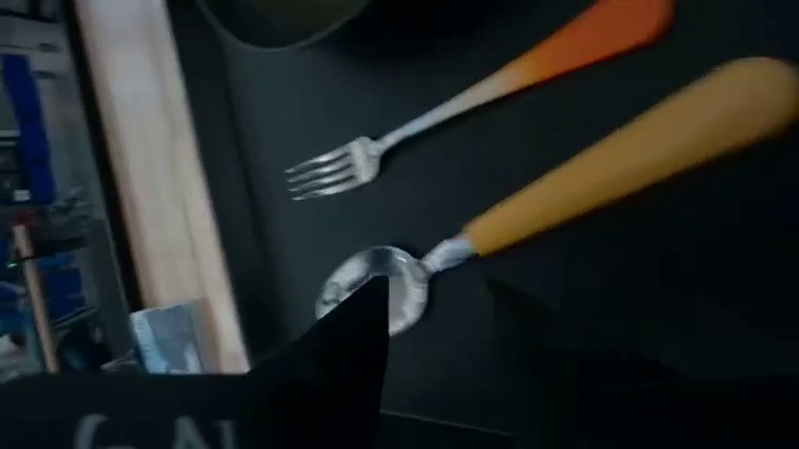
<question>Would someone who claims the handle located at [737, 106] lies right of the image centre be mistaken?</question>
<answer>no</answer>
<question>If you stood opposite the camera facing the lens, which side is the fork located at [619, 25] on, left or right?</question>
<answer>left</answer>
